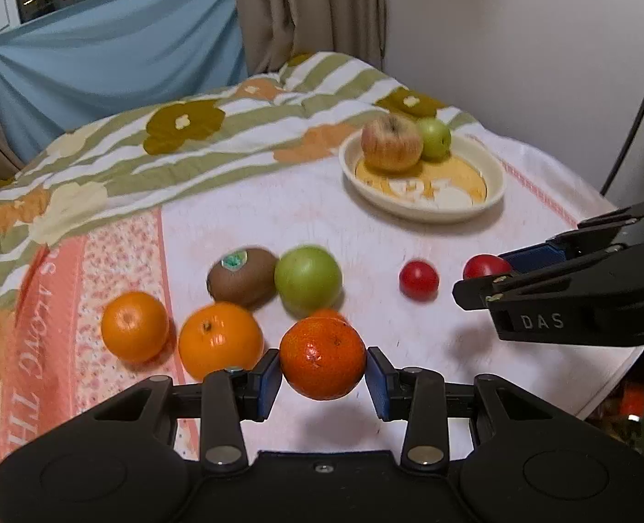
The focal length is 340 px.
By my estimate, the spot at pixel (64,85) is 1.000 m from the camera.
The spot at pixel (148,32) and the spot at pixel (550,70) are 1.485 m apart.
Relative to the camera, the spot at pixel (183,256) sits at a depth of 0.329 m.
The range from the camera to the spot at pixel (199,55) is 1.248 m.
The estimated distance from the spot at pixel (534,433) to the spot at pixel (64,85) is 1.679 m.
Looking at the spot at pixel (148,32) and the spot at pixel (550,70), what sits nearer the lens is the spot at pixel (550,70).
Relative to the camera, the spot at pixel (340,81) sits at a depth of 1.082 m.
The depth of the spot at pixel (534,433) is 0.059 m.
